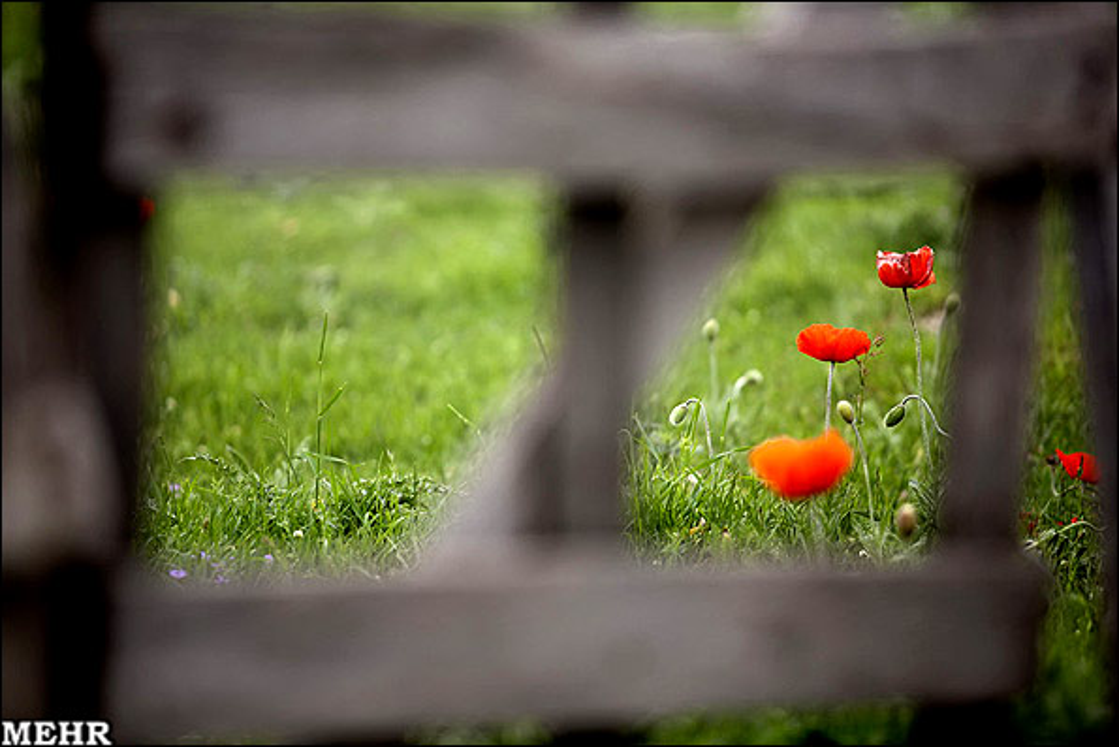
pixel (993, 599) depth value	4.7 ft
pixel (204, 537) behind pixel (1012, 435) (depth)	1.2 ft
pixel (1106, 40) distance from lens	4.5 ft
